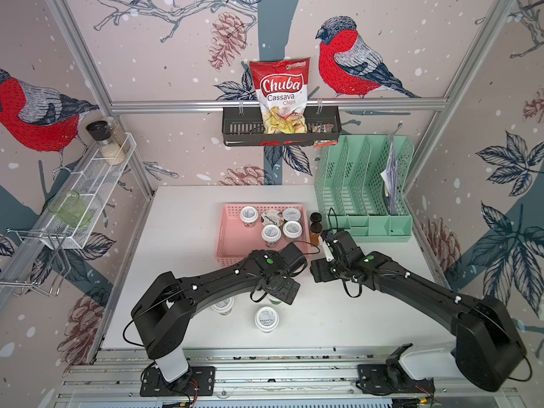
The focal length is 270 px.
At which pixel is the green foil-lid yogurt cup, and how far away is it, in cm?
(290, 214), 106.3 cm
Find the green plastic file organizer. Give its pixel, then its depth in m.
(359, 181), 1.121 m
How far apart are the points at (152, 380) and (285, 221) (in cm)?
65.7
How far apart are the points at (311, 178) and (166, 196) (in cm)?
68.4
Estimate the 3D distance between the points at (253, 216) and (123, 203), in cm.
53.8
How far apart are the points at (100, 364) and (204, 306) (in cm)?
58.7
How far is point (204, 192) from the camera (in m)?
1.234
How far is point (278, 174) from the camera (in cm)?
123.6
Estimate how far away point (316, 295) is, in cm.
91.3
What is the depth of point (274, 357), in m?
0.813
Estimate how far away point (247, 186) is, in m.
1.264
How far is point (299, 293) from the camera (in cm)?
91.6
